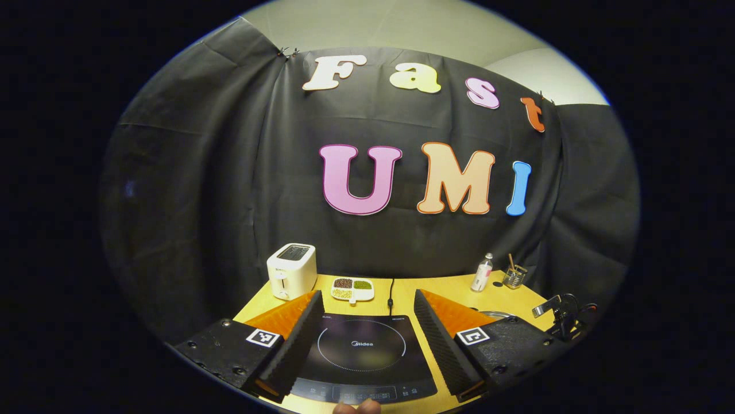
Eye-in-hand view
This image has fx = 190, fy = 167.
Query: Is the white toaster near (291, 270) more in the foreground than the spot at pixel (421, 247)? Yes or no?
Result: Yes.
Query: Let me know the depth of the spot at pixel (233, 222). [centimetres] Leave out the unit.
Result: 58.7
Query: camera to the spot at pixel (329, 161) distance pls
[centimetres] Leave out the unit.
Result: 64.5
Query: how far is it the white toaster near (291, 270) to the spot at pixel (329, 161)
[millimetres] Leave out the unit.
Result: 444
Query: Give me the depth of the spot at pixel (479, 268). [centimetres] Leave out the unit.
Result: 58.4
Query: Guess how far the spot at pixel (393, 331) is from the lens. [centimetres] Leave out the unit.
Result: 36.2
